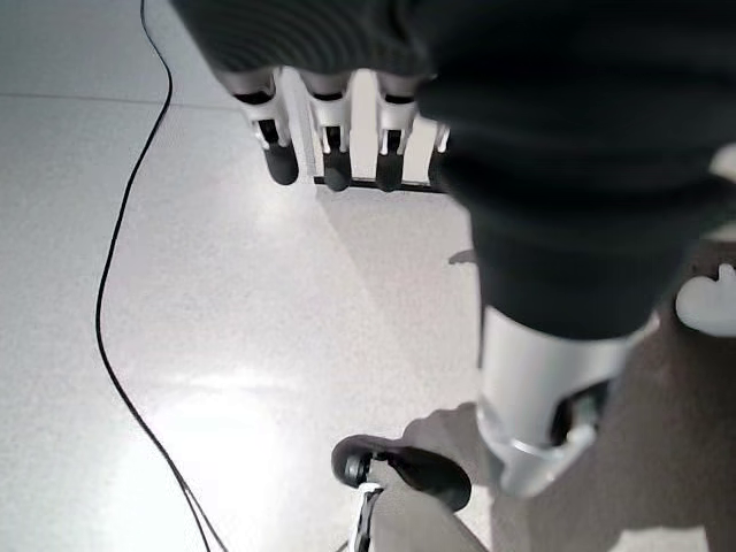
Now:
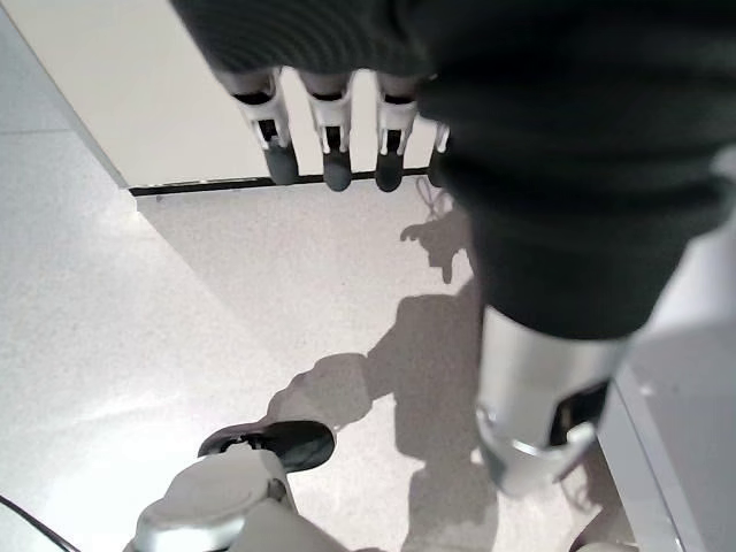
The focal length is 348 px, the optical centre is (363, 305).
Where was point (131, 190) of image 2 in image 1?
[315, 178]
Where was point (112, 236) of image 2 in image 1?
[292, 217]
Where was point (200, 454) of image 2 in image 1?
[336, 454]
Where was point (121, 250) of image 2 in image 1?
[297, 232]
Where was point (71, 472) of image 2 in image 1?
[218, 431]
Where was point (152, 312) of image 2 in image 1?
[313, 297]
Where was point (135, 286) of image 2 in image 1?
[302, 269]
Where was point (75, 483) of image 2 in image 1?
[219, 443]
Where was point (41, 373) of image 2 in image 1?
[212, 331]
